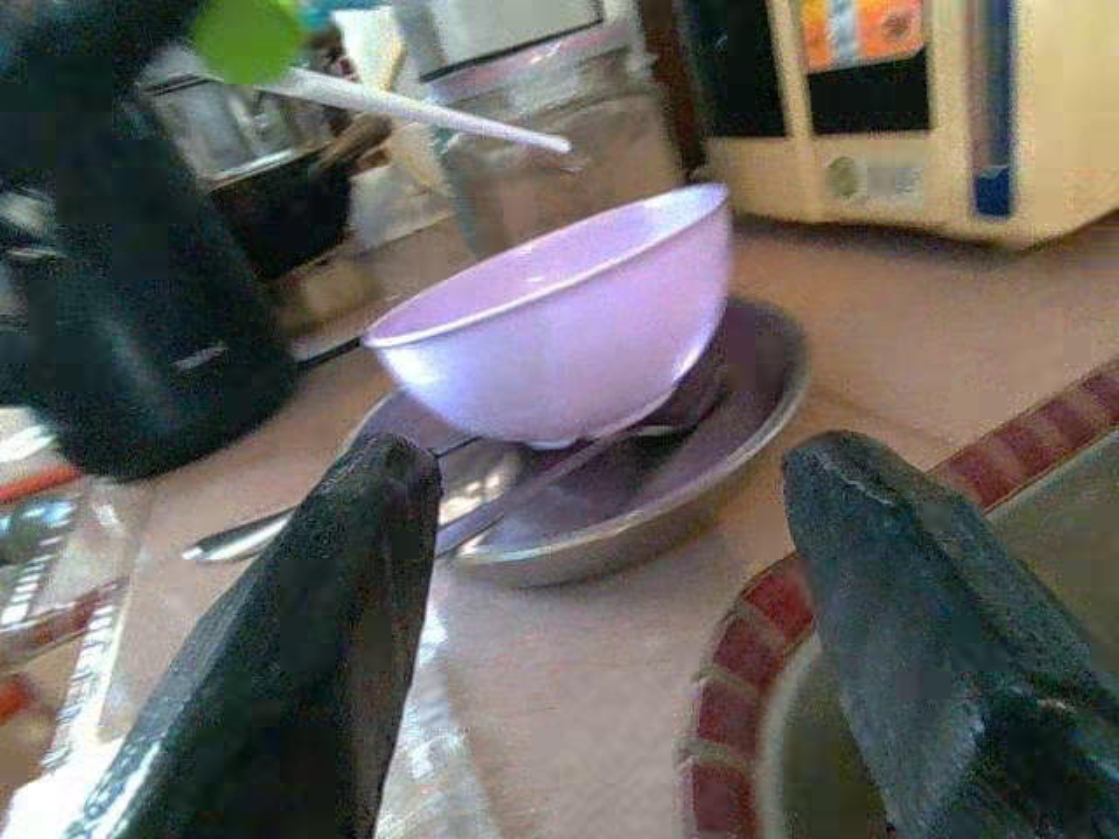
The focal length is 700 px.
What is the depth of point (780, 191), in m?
0.388
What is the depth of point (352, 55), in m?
0.732
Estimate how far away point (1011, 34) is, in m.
0.248
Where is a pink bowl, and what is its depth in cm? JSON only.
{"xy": [562, 339], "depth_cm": 20.4}
